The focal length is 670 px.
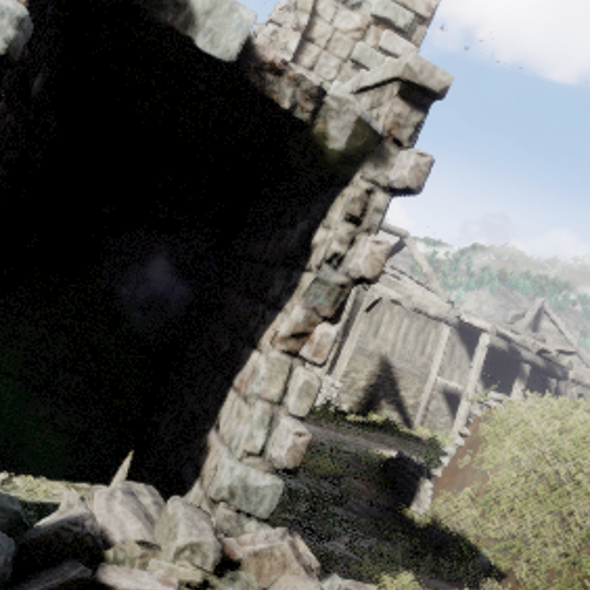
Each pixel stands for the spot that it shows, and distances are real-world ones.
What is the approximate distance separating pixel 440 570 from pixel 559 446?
3578mm

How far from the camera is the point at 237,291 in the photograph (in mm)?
7996

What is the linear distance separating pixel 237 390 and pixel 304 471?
32.0 feet

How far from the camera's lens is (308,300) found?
593 cm

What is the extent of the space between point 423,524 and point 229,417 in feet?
30.6

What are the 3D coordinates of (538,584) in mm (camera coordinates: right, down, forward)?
(3338, 3908, 10151)

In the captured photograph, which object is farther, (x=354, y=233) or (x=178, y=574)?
(x=354, y=233)

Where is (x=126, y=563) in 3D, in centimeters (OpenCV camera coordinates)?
(-104, 160, 430)

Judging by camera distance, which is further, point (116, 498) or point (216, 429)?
point (216, 429)

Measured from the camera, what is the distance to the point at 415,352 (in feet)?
92.0

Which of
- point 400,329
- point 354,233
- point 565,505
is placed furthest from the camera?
point 400,329

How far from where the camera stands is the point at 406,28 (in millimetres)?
10816

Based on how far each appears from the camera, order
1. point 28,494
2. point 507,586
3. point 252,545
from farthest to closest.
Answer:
point 507,586 > point 28,494 > point 252,545

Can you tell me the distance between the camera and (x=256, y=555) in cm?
498

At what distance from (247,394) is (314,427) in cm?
1493

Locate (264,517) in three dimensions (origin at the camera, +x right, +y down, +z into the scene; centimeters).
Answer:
(-26, 173, 564)

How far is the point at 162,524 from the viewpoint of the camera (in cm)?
487

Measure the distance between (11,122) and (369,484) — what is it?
13.4 m

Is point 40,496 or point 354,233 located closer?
point 354,233

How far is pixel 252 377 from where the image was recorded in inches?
241

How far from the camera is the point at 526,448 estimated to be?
13.2m

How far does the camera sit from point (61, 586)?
150 inches

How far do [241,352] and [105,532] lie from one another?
244 cm
